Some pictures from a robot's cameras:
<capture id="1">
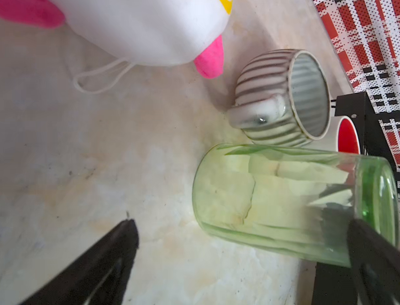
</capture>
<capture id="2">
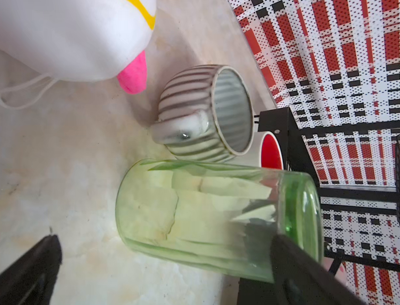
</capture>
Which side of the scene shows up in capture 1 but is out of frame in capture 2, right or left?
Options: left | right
left
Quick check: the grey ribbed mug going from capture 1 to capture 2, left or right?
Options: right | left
left
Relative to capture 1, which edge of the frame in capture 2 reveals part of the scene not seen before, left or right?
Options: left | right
right
